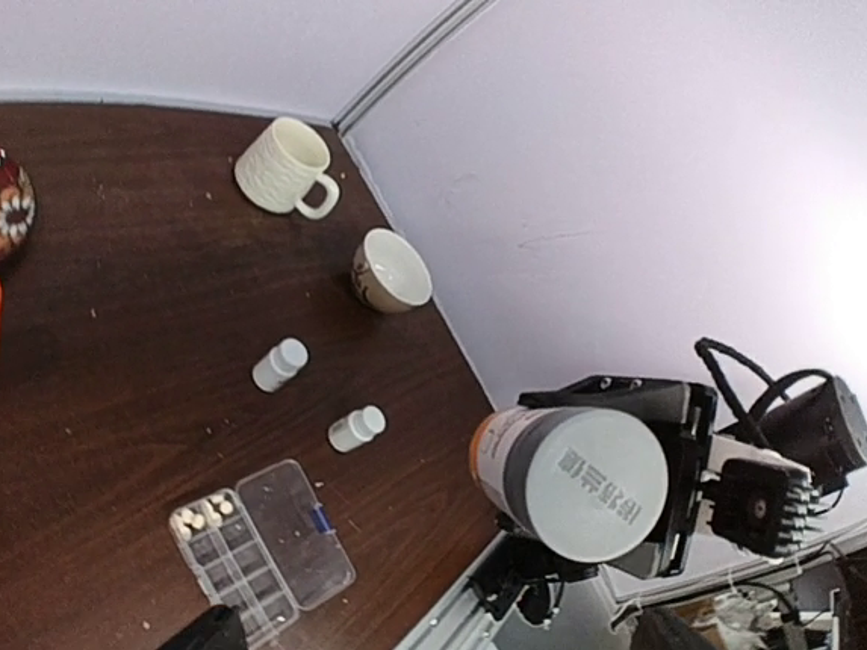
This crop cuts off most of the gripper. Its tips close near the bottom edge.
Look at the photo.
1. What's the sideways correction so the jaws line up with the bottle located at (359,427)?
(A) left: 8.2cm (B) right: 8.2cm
(A)
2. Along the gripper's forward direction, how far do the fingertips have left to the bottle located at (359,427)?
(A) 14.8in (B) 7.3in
(A)
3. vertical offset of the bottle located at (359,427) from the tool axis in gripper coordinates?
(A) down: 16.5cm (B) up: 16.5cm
(A)
